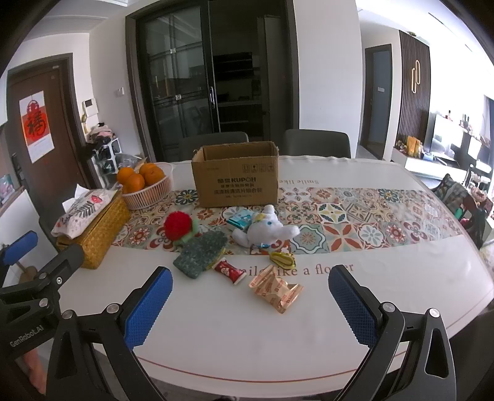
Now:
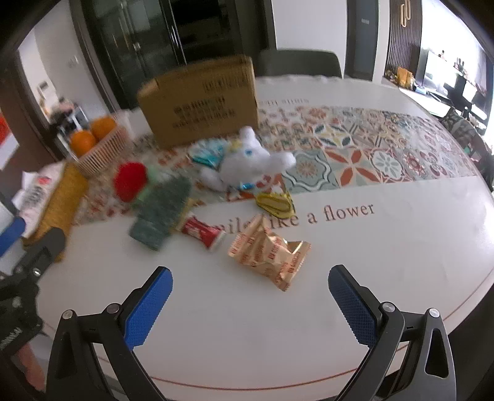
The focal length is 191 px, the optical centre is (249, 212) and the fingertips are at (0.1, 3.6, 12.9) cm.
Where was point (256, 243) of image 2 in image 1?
[267, 281]
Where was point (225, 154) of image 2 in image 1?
[252, 221]
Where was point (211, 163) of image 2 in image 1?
[241, 226]
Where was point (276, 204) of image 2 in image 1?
[283, 260]
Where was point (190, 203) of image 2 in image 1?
[223, 251]
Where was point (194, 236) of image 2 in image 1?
[224, 273]
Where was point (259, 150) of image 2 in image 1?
[276, 222]
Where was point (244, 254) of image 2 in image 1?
[258, 287]
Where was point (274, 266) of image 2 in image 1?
[278, 297]
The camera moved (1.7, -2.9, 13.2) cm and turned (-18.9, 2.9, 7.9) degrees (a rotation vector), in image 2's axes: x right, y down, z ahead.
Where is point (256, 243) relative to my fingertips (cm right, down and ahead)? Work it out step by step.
In image 1: (267, 281)
Lens distortion: too large to triangulate
Depth by eye ≈ 22.5 cm
Right of the camera = (x - centre x) · depth / focal length = (256 - 249) · 22.5 / 191 = 0.8 cm
Down from the camera = (y - centre y) · depth / focal length = (243 - 212) · 22.5 / 191 = 3.7 cm
Offset = (right, down, depth) - fingertips = (0.8, 3.7, 22.5) - (0.1, 3.6, 12.9) = (0.7, 0.1, 9.6) cm
Would closing now pinch that exact spot? no
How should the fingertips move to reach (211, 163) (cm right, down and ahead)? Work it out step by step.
In image 1: (241, 226)
Lens distortion: too large to triangulate
Depth by eye ≈ 31.3 cm
Right of the camera ≈ -6.5 cm
Down from the camera ≈ -8.3 cm
Offset = (right, down, depth) - fingertips = (-6.5, -8.3, 31.3) - (0.1, 3.6, 12.9) = (-6.6, -11.9, 18.4) cm
Would closing now pinch that exact spot? no
